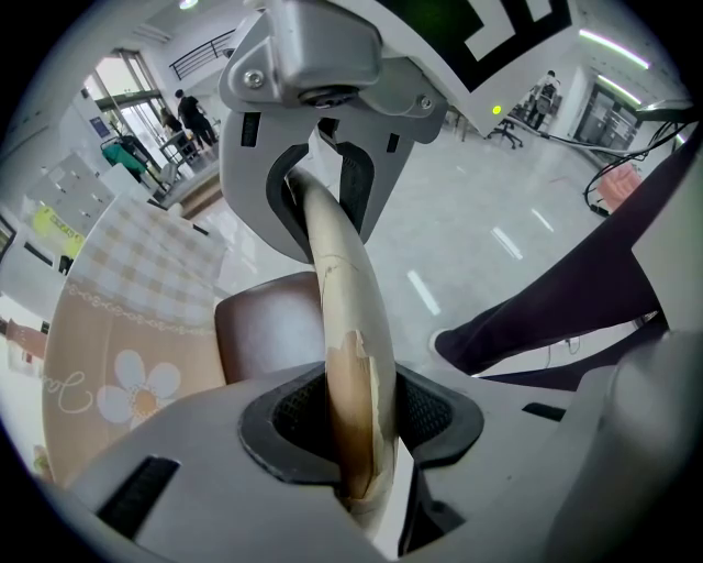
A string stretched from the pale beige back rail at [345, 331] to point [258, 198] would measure 8.4cm.
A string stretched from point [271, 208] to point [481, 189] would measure 153.3cm.
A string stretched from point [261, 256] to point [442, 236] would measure 112.7cm.
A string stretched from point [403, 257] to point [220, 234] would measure 151.2cm.
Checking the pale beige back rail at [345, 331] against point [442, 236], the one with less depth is the pale beige back rail at [345, 331].
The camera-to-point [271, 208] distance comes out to 8.6cm.
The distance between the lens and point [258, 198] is 7.8cm.
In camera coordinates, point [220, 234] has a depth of 120.6cm.
